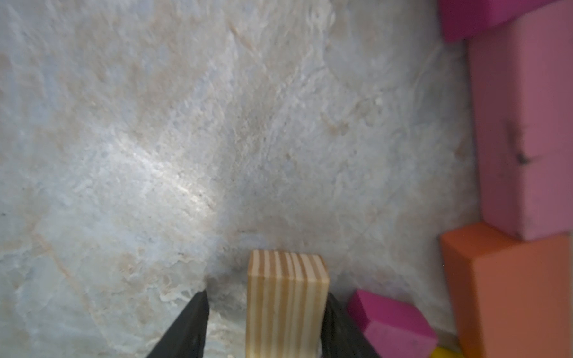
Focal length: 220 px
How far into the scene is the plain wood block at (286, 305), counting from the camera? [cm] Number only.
8.0
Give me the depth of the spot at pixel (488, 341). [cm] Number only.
8.7
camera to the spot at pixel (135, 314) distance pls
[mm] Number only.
99
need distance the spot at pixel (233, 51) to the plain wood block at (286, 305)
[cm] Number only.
8.6
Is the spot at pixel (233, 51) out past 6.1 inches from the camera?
no
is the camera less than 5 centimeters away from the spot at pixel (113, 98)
no
